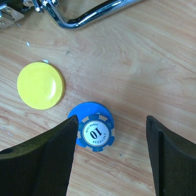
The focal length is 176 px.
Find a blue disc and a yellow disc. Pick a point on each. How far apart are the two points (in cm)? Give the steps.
Blue disc: pixel (87, 108), depth ≈ 18.2 cm
Yellow disc: pixel (41, 85), depth ≈ 18.2 cm
Difference across the image ≈ 5.4 cm
Depth difference = 18.2 − 18.2 = 0.0 cm
Distance = √(difference across the image² + depth difference²) = √(5.4² + 0.0²) = 5.4 cm
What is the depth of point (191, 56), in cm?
17.2
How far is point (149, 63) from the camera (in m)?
0.176
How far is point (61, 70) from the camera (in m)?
0.184
